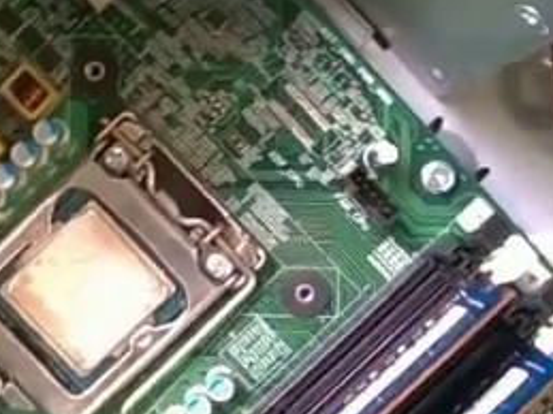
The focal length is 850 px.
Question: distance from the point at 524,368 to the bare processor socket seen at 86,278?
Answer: 10.4 centimeters

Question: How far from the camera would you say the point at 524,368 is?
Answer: 19.2 centimeters

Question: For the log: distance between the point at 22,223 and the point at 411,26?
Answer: 10.2 centimeters

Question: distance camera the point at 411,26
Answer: 19.7 centimeters

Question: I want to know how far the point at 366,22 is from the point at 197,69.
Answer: 4.4 centimeters

